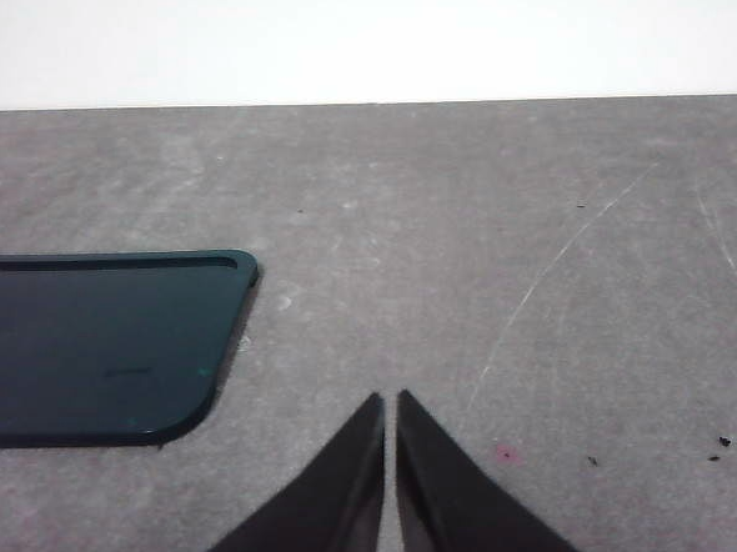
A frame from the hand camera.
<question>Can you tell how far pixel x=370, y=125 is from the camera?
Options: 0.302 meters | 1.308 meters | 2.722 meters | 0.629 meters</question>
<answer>0.629 meters</answer>
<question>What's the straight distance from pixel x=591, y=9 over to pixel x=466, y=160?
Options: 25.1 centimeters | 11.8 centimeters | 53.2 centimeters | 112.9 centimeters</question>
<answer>25.1 centimeters</answer>
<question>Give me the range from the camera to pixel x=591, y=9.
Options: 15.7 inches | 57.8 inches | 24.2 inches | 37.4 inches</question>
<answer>24.2 inches</answer>
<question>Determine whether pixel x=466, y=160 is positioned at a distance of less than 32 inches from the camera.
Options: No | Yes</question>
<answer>Yes</answer>
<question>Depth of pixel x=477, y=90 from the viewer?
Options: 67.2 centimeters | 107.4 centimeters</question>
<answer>67.2 centimeters</answer>
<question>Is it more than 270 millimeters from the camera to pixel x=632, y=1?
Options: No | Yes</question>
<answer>Yes</answer>
